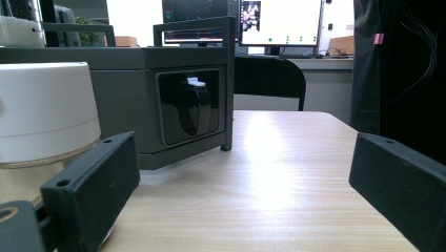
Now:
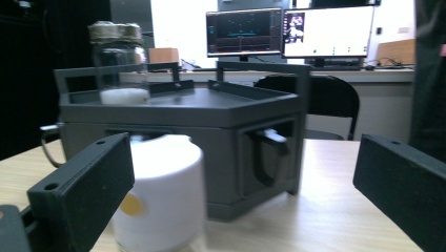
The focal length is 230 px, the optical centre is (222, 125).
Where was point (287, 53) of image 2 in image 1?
[245, 40]
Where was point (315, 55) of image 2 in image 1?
[270, 43]
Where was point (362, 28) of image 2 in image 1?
[311, 19]
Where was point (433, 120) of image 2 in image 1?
[369, 102]
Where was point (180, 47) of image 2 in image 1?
[138, 36]
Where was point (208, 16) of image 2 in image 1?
[165, 1]
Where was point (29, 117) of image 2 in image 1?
out of view
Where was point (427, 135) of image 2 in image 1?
[364, 116]
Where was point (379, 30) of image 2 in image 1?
[330, 26]
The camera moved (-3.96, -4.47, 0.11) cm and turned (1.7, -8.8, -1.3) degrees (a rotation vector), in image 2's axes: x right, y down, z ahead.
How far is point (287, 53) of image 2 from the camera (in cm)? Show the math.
In image 1: (245, 40)
Lens distortion: small
Corrected for the turn = (245, 40) rotated by (-1.7, 8.8, 1.3) degrees = (283, 46)
Parallax in y = 46 − 53 = -7 px, too small to triangulate
Estimated depth ≈ 175.5 cm
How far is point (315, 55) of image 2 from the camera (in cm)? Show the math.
In image 1: (270, 43)
Lens distortion: small
Corrected for the turn = (270, 43) rotated by (-1.7, 8.8, 1.3) degrees = (310, 49)
Parallax in y = 49 − 55 = -6 px, too small to triangulate
Estimated depth ≈ 170.7 cm
